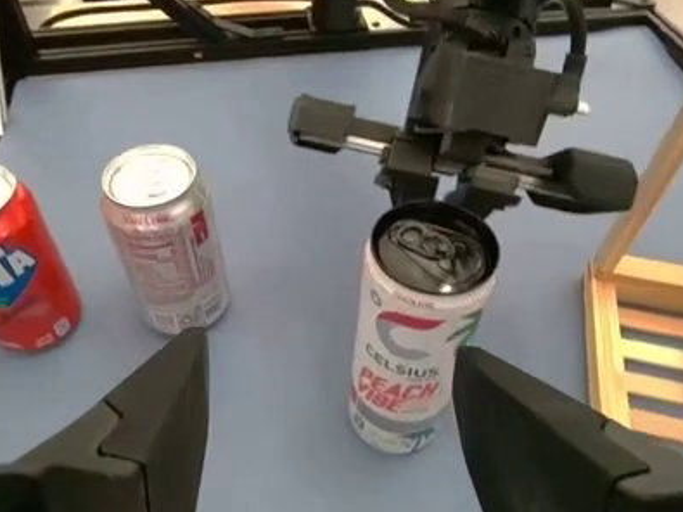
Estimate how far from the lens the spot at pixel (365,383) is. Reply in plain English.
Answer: It's roughly 30.3 cm from the lens.
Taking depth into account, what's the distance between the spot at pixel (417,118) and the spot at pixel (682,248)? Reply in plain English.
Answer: I'd say 32.1 cm.
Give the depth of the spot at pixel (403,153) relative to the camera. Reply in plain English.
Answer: About 30.6 cm from the camera.
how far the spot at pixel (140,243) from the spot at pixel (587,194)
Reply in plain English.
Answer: Best guess: 24.1 cm.
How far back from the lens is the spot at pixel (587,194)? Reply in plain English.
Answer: Approximately 29.5 cm.
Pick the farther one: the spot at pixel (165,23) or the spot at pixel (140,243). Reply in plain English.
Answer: I'd go with the spot at pixel (165,23).
